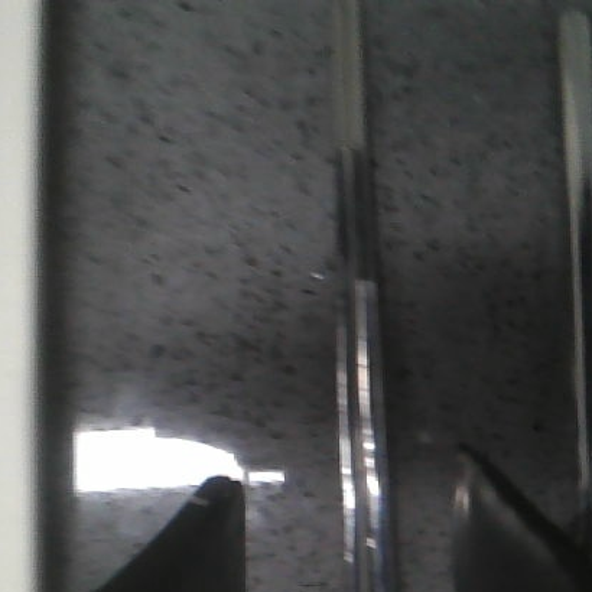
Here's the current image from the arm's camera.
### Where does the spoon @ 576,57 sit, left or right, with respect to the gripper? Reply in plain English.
Right, as far as I can tell.

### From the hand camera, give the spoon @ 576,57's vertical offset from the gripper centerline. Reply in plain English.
The spoon @ 576,57 is 72 millimetres up.

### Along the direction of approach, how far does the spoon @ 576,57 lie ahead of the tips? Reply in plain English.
The spoon @ 576,57: 100 millimetres.

